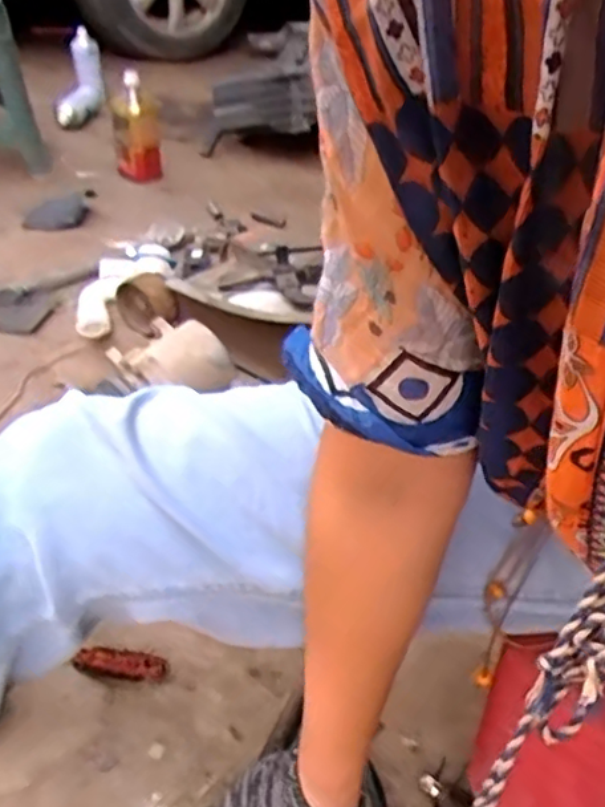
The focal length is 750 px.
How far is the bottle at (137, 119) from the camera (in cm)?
154.9
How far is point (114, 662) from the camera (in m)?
0.67
